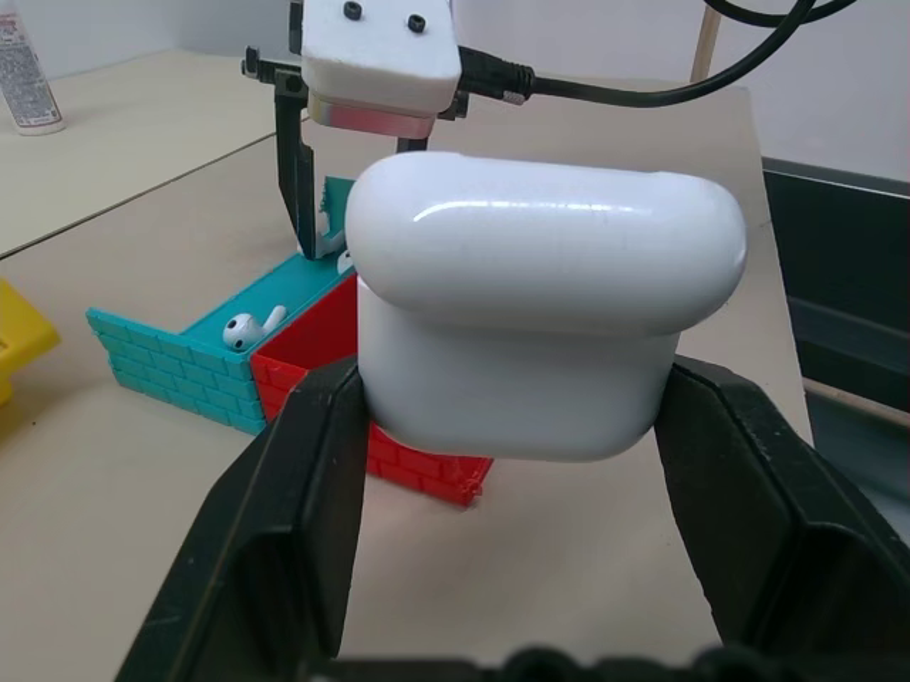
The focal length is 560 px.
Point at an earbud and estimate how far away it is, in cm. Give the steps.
Location: (245, 333)
Endpoints: (223, 340), (284, 310)
Size in pixels = sqrt((284 - 223)**2 + (340 - 310)**2) = 68 px
Physical size ~ 2.7 cm
Depth = focal length * physical size / size in pixels = 560 * 2.7 / 68 = 22.2 cm
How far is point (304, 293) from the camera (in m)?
0.252
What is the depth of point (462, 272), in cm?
6.7
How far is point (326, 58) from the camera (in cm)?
15.5
